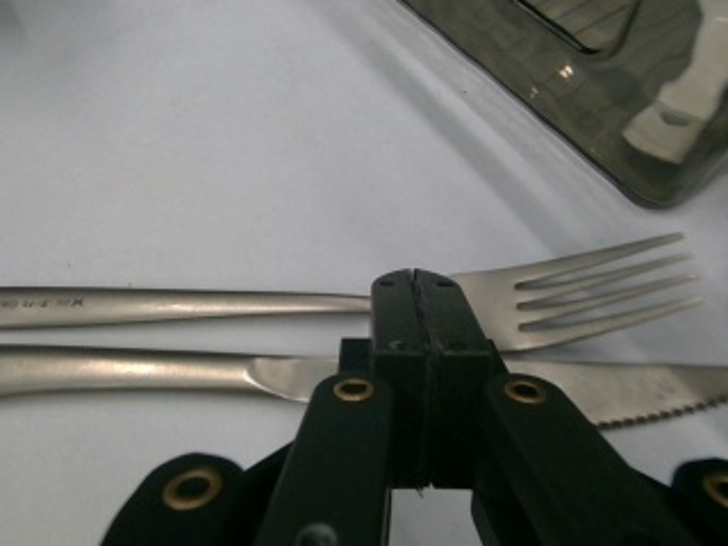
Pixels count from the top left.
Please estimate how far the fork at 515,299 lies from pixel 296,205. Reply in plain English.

Approximately 7.0cm.

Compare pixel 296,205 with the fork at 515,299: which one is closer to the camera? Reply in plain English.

The fork at 515,299.

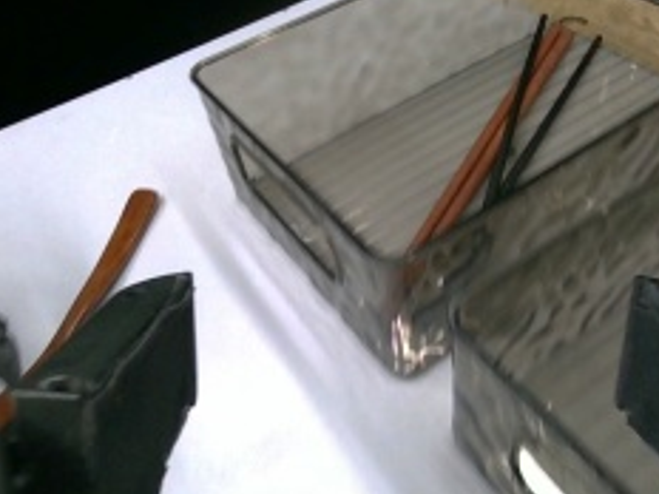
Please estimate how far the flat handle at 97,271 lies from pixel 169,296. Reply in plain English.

Approximately 23.8cm.

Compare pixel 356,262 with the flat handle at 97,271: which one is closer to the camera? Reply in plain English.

Pixel 356,262.

